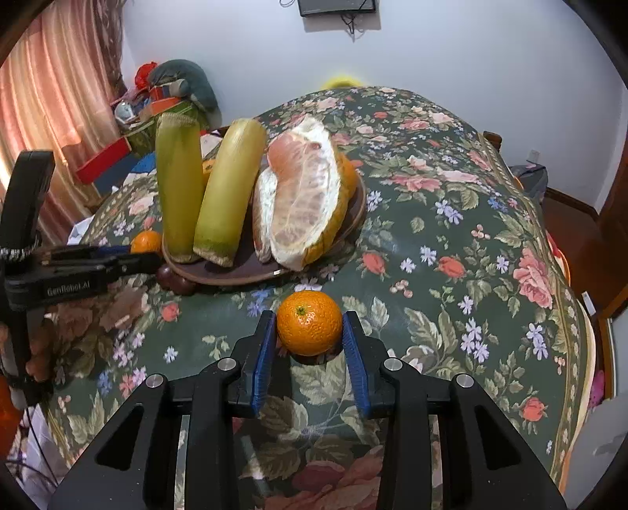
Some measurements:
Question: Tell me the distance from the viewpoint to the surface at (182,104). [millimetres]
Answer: 1210 millimetres

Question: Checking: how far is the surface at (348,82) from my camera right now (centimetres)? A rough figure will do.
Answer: 108 centimetres

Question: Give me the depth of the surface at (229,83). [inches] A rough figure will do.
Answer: 48 inches

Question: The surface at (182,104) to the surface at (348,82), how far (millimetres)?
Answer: 1067 millimetres

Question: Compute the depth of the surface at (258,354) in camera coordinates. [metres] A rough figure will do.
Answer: 0.08 metres

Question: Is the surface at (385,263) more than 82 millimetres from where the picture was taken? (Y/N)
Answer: Y

